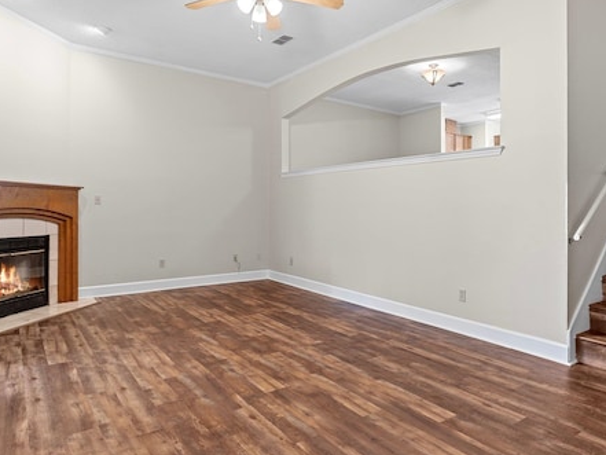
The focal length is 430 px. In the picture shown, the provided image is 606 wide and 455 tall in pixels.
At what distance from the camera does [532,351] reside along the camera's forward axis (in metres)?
3.42

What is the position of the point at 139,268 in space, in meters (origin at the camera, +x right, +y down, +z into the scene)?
(-2.24, 0.55, 6.13)

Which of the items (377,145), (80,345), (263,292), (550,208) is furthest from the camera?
(377,145)

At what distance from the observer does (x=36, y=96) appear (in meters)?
5.22

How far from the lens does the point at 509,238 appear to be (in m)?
3.61

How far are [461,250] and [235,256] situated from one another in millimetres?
3873

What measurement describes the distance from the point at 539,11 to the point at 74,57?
5411 mm

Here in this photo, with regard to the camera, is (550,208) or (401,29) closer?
(550,208)

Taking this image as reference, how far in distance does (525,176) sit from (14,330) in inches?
198

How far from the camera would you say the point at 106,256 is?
19.4 feet

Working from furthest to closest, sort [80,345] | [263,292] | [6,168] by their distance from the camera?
1. [263,292]
2. [6,168]
3. [80,345]

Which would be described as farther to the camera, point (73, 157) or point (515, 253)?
point (73, 157)

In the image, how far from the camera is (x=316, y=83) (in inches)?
237

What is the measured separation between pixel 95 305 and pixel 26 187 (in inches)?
61.7

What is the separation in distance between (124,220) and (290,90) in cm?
308

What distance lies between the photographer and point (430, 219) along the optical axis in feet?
14.3

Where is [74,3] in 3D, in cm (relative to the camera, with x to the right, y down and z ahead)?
(-231, -229, 441)

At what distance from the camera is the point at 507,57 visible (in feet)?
11.6

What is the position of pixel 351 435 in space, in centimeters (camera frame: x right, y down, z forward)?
(27, 111, 233)

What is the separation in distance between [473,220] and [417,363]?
4.80 feet

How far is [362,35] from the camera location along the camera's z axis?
492cm

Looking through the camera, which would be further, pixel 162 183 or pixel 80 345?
pixel 162 183

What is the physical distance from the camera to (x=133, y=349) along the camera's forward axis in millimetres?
3807
